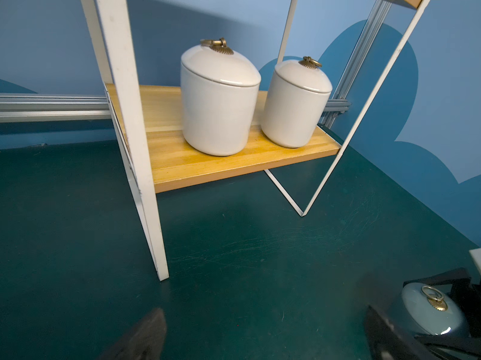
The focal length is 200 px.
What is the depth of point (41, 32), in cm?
30.3
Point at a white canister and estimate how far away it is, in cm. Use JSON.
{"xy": [220, 76], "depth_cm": 16.7}
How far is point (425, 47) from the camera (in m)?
0.564
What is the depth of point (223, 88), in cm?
17.0
